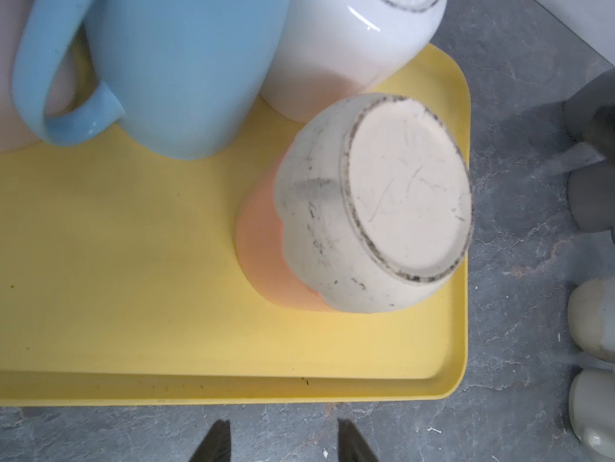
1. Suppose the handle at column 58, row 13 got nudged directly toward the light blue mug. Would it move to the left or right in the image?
right
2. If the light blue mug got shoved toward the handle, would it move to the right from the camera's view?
no
